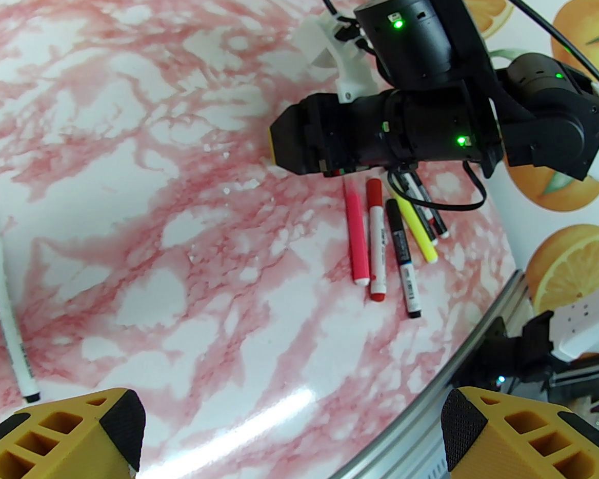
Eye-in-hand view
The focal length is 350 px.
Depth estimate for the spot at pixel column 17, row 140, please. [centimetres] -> Around 19.8 cm.
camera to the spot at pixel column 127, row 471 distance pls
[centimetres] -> Roughly 7.3 cm.
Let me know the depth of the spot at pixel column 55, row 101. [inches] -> Close to 8.8 in.
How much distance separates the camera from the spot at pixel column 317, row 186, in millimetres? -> Approximately 362 mm.
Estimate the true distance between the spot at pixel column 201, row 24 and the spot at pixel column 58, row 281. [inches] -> approx 12.9 in
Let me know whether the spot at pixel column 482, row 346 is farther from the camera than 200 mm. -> yes
